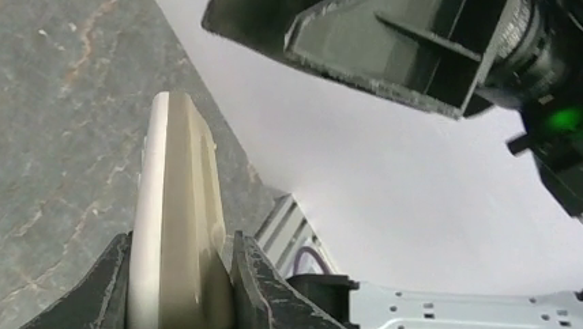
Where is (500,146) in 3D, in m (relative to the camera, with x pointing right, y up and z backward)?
(0.248, 0.022, -0.760)

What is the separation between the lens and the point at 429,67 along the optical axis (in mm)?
238

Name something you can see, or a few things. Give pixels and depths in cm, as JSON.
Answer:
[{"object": "remote control", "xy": [179, 215], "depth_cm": 12.7}]

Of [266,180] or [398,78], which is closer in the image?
[398,78]

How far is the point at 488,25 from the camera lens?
9.24 inches

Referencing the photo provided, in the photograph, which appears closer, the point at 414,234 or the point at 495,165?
the point at 495,165

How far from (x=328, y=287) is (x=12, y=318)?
0.898 feet

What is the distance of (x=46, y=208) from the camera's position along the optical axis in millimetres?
474

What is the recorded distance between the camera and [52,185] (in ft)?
1.60

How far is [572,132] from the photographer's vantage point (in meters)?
0.33

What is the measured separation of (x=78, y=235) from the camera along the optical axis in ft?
1.62

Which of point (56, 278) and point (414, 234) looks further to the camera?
point (414, 234)

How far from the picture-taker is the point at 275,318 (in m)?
0.09

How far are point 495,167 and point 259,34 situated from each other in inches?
23.44

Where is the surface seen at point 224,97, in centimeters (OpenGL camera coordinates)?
(-9.6, 9.3, -81.3)

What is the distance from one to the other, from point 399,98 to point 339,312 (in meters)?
0.33

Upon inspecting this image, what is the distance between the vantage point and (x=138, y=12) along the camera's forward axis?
710 mm

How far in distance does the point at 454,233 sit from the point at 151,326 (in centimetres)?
76.5
